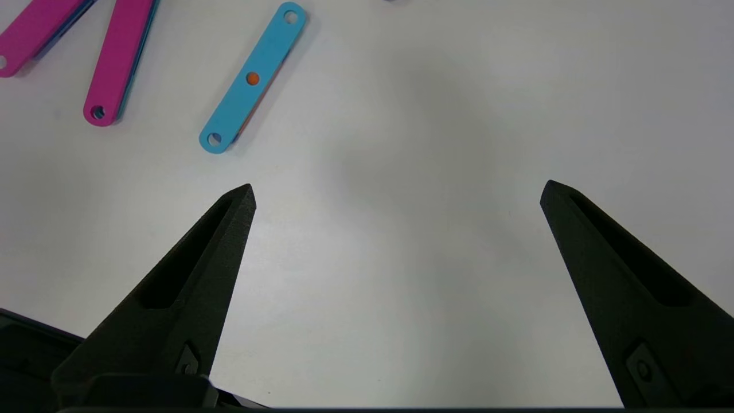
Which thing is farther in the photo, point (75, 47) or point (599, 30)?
point (599, 30)

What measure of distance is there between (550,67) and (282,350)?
0.306m

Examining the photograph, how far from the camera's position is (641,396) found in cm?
7.8

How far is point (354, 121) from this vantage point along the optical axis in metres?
0.281

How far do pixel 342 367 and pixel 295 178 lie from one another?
0.153 metres

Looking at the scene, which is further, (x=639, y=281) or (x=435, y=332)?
(x=435, y=332)

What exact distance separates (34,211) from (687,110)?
0.512 metres

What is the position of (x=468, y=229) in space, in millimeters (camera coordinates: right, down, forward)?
(78, 14, 296)

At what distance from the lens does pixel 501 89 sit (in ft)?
0.951

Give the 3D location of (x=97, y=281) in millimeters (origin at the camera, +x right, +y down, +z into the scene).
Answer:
(-199, 51, 271)

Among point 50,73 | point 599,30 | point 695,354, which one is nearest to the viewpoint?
point 695,354

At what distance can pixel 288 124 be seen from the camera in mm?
276

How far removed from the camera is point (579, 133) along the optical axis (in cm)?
30.0

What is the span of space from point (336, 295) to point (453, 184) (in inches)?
4.91

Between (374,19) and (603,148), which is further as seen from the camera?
(603,148)

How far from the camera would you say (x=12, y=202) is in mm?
261

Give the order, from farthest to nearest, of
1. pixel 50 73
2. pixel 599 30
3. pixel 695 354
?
pixel 599 30 → pixel 50 73 → pixel 695 354

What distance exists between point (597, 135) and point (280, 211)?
0.260 meters

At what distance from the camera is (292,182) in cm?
28.0

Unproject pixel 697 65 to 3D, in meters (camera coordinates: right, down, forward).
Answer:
(0.270, -0.120, 0.306)

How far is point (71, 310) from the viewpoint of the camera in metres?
0.271

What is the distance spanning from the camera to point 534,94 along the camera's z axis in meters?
0.293
